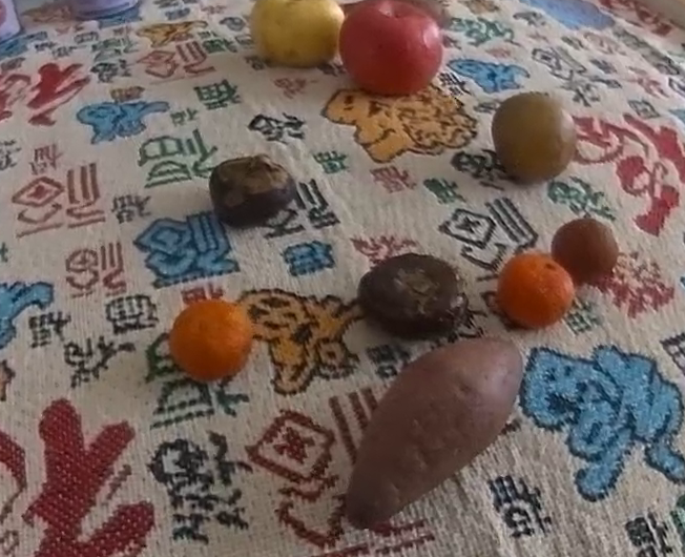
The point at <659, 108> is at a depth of 0.435 meters.
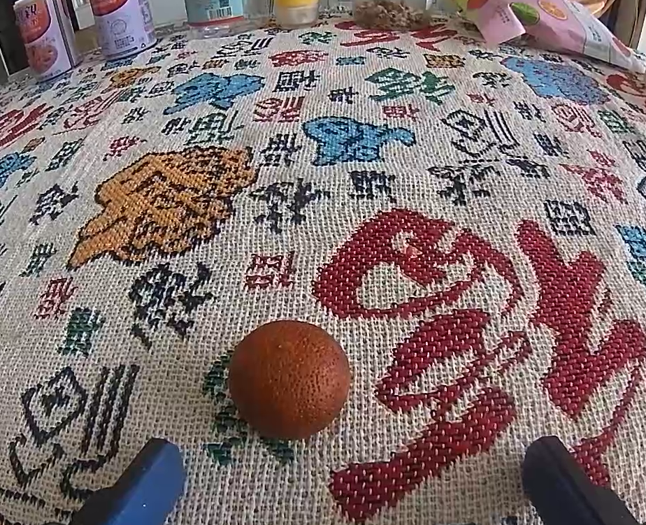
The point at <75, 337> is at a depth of 0.142 meters.
